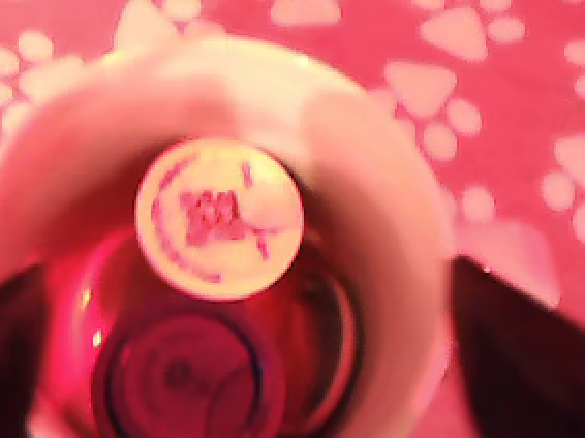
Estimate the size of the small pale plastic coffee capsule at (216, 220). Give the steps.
True span: about 3.4 cm
Opposite edges: (135, 220), (302, 220)
Span in the image = 302 - 135 = 167 px
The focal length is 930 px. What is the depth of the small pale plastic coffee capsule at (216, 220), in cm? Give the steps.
Depth = focal length * true span / span in the image = 930 * 3.4 / 167 = 18.9 cm
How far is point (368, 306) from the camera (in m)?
0.190
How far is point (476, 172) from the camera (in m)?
0.254
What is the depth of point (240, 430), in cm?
17.6
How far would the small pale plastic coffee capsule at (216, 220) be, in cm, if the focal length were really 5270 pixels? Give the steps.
Depth = focal length * true span / span in the image = 5270 * 3.4 / 167 = 107.3 cm
